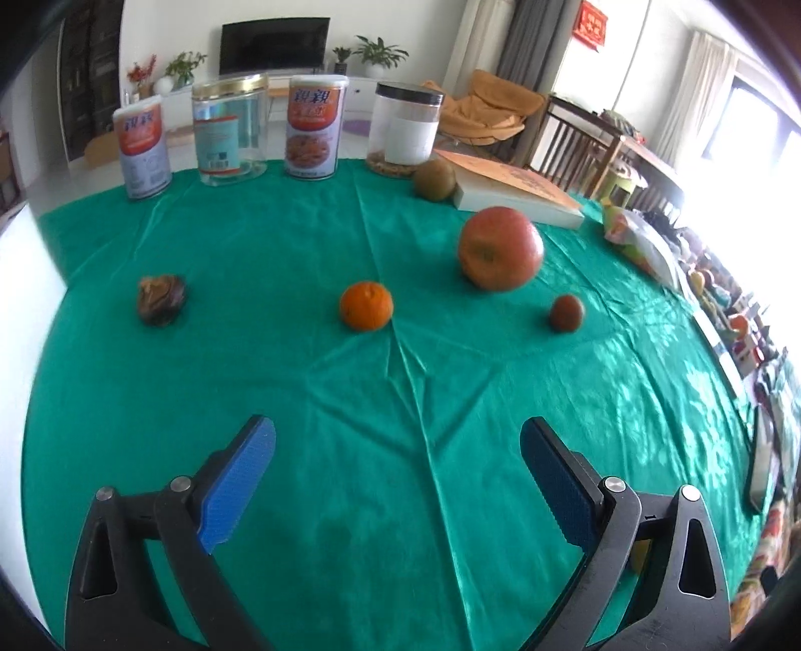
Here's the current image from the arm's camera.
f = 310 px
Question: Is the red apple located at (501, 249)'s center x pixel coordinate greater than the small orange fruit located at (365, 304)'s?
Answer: yes

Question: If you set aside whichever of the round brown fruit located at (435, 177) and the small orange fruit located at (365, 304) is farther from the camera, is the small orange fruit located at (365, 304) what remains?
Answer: yes

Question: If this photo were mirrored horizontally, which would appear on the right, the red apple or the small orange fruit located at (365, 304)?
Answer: the small orange fruit

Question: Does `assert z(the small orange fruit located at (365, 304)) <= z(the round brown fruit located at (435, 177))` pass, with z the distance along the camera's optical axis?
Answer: yes

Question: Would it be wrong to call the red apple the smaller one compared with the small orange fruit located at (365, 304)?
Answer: yes

